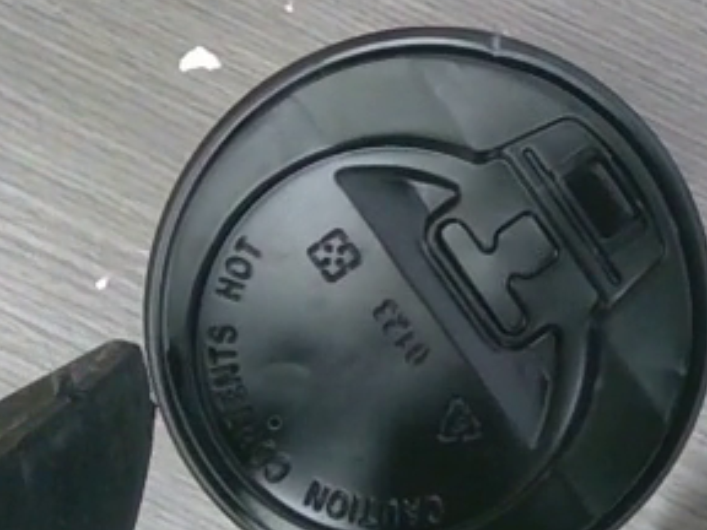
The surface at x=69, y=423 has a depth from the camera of 125 millimeters.
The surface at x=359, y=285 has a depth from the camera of 140 millimeters.
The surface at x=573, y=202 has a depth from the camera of 137 millimeters.
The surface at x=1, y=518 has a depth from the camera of 107 millimeters.
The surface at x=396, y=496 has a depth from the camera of 142 millimeters.
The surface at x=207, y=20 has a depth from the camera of 280 millimeters.
